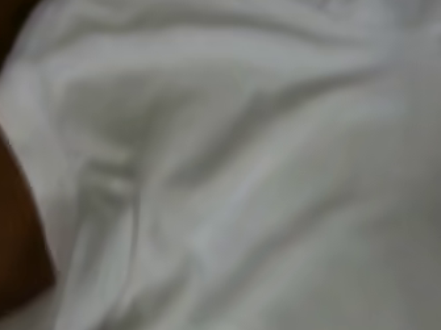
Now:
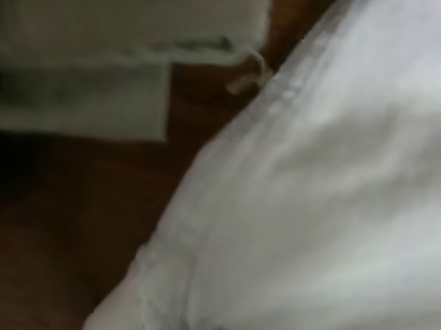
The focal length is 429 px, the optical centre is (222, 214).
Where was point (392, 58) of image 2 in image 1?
out of view
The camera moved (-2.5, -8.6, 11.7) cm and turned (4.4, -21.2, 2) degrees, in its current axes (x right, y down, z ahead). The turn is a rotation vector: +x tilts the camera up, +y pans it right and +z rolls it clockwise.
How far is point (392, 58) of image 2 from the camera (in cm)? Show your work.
In image 1: out of view, so can't triangulate
Depth: about 11.0 cm
